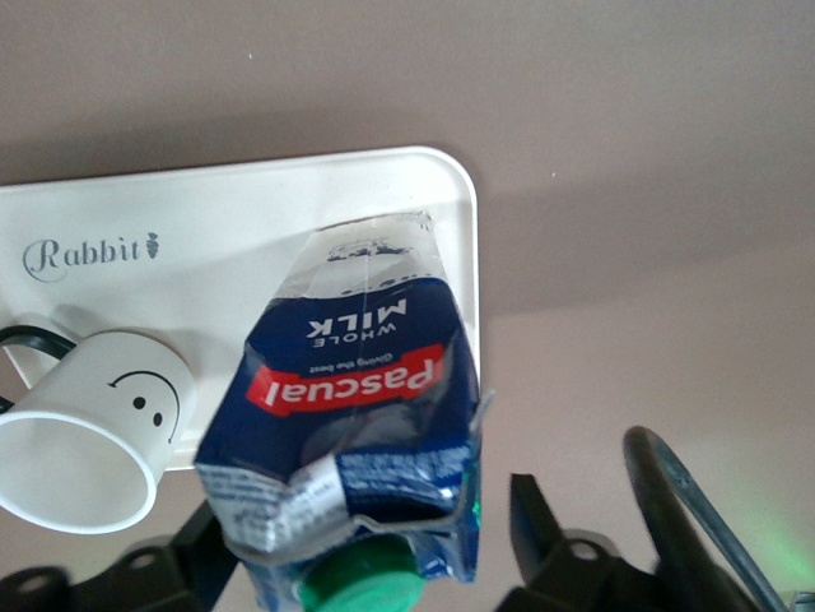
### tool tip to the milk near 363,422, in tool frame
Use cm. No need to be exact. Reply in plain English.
0 cm left, 4 cm up and 4 cm back, gripper frame.

